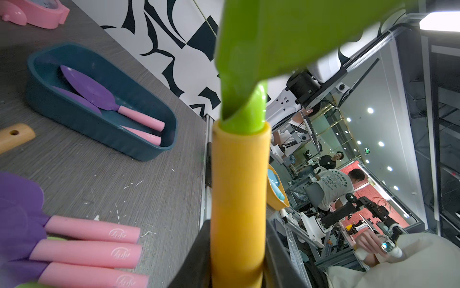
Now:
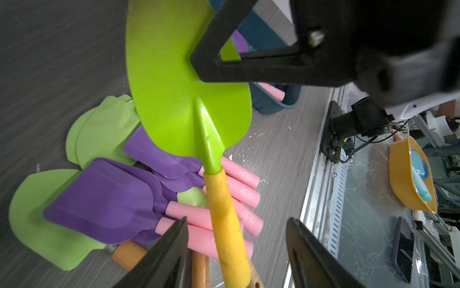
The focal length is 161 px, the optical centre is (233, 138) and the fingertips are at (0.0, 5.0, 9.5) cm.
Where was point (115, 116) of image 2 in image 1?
out of view
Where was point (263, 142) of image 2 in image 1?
[143, 190]
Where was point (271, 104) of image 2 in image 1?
[147, 149]
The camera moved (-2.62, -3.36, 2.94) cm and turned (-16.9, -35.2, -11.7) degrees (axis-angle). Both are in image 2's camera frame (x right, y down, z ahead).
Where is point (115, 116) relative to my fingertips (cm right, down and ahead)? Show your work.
Same point in image 1: out of view, so can't triangulate
Estimated depth ≈ 20.9 cm
Right of the camera ≈ -15.4 cm
Down from the camera ≈ -2.7 cm
Offset = (right, down, depth) - fingertips = (-15.4, -2.7, 20.9) - (0.0, 5.0, 9.5) = (-15.4, -7.7, 11.4) cm
Between the fingers? no
